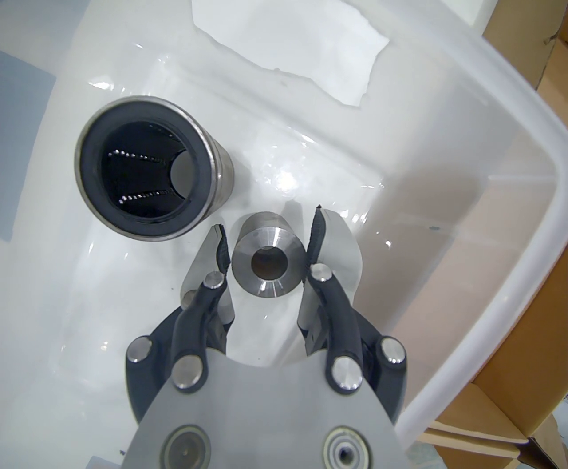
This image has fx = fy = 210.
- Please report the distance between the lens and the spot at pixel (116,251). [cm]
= 14.8
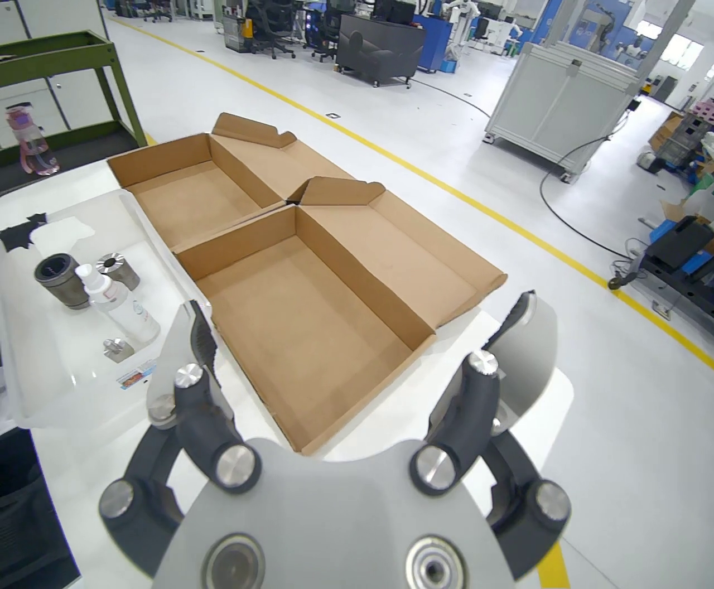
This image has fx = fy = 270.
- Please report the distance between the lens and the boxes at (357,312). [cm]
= 43.4
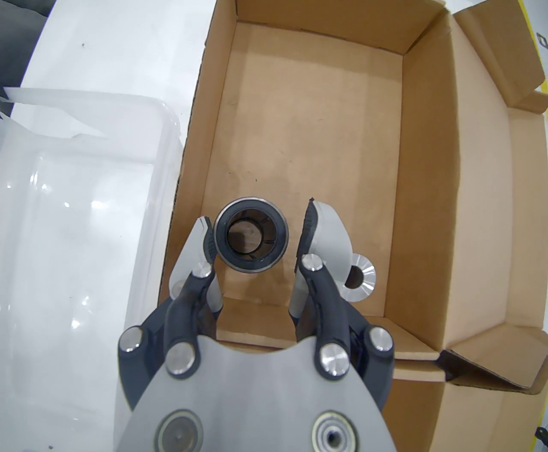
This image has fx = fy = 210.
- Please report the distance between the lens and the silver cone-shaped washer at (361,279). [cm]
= 15.9
